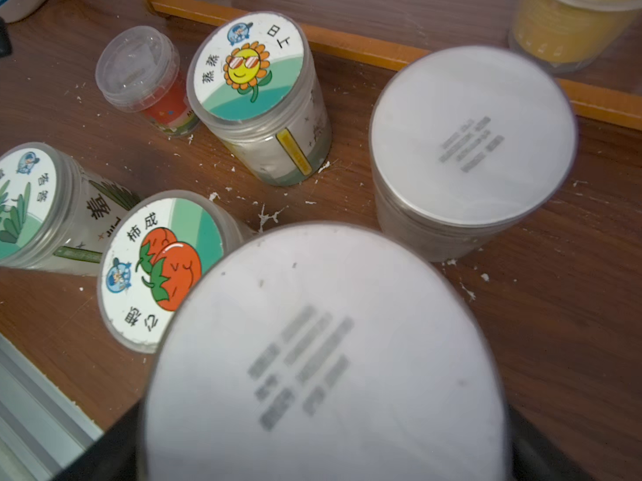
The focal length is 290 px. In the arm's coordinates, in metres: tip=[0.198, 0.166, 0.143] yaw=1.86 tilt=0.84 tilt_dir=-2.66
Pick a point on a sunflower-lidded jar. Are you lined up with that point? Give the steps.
Sunflower-lidded jar: pixel (252, 82)
Where the gripper would land, going straight down: (309, 388)
Error right in the picture ≈ -0.047 m
Error up in the picture ≈ 0.159 m
Picture right, in the arm's axes = (cos(yaw), sin(yaw)) = (cos(1.86), sin(1.86)) = (-0.285, 0.958)
Picture up, in the arm's axes = (-sin(yaw), cos(yaw)) = (-0.958, -0.285)
Move = error right · picture right + error up · picture up = -0.047 · (-0.285, 0.958) + 0.159 · (-0.958, -0.285) = (-0.139, -0.090) m
Target = tip + move = (0.198, 0.166) + (-0.139, -0.090) = (0.059, 0.076) m
Length of the move = √((-0.139)² + (-0.090)²) = 0.166 m
Lined up (within 0.02 m)? 0.166 ≥ 0.02, so no
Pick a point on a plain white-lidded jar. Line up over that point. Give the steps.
Plain white-lidded jar: pixel (474, 130)
Where the gripper would land, going straight down: (309, 388)
Error right in the picture ≈ 0.072 m
Error up in the picture ≈ 0.099 m
Picture right, in the arm's axes = (cos(yaw), sin(yaw)) = (cos(1.86), sin(1.86)) = (-0.285, 0.958)
Picture up, in the arm's axes = (-sin(yaw), cos(yaw)) = (-0.958, -0.285)
Move = error right · picture right + error up · picture up = 0.072 · (-0.285, 0.958) + 0.099 · (-0.958, -0.285) = (-0.115, 0.041) m
Target = tip + move = (0.198, 0.166) + (-0.115, 0.041) = (0.083, 0.207) m
Length of the move = √((-0.115)² + 0.041²) = 0.122 m
Lined up already (within 0.02 m)? 0.122 ≥ 0.02, so no
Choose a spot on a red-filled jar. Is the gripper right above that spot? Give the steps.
Red-filled jar: pixel (138, 75)
Where the gripper would land, going straight down: (309, 388)
Error right in the picture ≈ -0.162 m
Error up in the picture ≈ 0.208 m
Picture right, in the arm's axes = (cos(yaw), sin(yaw)) = (cos(1.86), sin(1.86)) = (-0.285, 0.958)
Picture up, in the arm's axes = (-sin(yaw), cos(yaw)) = (-0.958, -0.285)
Move = error right · picture right + error up · picture up = -0.162 · (-0.285, 0.958) + 0.208 · (-0.958, -0.285) = (-0.153, -0.214) m
Target = tip + move = (0.198, 0.166) + (-0.153, -0.214) = (0.045, -0.048) m
Length of the move = √((-0.153)² + (-0.214)²) = 0.263 m
Lined up (within 0.02 m)? 0.263 ≥ 0.02, so no
